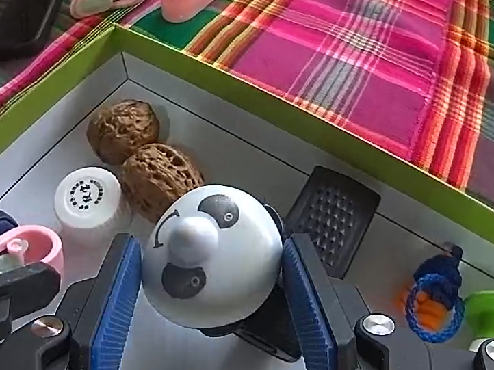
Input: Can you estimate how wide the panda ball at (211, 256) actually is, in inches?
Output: 1.5
